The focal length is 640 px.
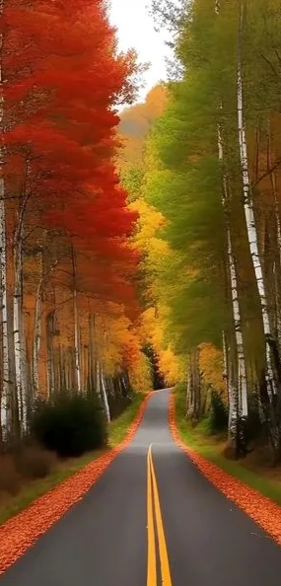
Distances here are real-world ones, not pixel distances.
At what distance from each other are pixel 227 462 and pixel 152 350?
53.7 metres

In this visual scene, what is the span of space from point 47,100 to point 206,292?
9.43m

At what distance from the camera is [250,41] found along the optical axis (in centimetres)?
1659

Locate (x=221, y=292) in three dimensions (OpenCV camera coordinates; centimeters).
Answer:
(292, -2, 2317)

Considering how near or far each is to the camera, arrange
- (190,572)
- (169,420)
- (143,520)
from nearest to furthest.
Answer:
(190,572), (143,520), (169,420)

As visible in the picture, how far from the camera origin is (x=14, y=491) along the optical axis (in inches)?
549

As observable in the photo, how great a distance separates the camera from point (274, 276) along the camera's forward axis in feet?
69.9

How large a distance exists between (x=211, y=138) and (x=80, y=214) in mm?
4781

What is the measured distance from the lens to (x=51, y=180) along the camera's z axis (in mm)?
16830

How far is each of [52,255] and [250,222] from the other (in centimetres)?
1063

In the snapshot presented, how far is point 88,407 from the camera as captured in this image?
24.4 meters

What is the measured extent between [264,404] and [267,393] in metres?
0.47

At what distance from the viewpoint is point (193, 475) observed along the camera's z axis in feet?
60.2

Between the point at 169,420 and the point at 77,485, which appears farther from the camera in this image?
the point at 169,420

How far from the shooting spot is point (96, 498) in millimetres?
13786

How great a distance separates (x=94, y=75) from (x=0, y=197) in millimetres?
4345

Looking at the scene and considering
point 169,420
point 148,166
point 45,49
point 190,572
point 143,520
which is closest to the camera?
point 190,572

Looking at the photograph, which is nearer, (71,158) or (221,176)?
(71,158)

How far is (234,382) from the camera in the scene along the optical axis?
23.6m

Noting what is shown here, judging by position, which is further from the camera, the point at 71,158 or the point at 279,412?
the point at 279,412

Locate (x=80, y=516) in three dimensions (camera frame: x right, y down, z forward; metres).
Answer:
(-1.09, 4.05, 11.60)

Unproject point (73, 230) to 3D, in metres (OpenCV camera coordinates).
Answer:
(-2.13, -1.99, 20.33)

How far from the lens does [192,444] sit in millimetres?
32884
